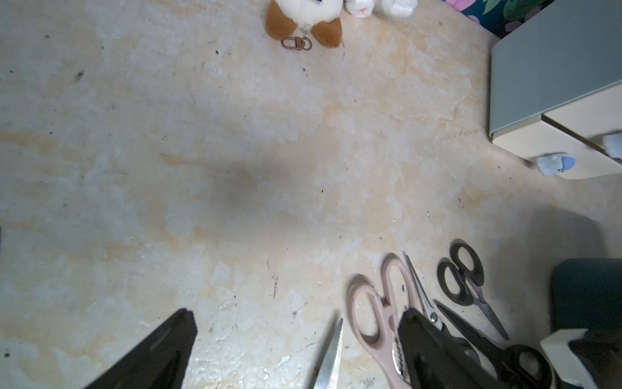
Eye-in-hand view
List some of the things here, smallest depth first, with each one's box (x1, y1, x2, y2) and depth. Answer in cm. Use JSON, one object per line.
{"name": "pointed metal blade", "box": [314, 318, 343, 389], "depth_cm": 18.2}
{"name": "pink scissors", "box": [348, 253, 422, 389], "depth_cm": 20.1}
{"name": "plush toy keychain", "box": [266, 0, 343, 51], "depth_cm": 21.1}
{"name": "pointed metal blade", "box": [435, 300, 502, 361], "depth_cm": 23.2}
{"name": "black scissors", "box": [435, 301, 552, 389], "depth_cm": 23.5}
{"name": "black scissors", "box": [437, 242, 509, 340], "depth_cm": 23.9}
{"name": "pointed metal blade", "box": [479, 303, 510, 340], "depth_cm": 24.1}

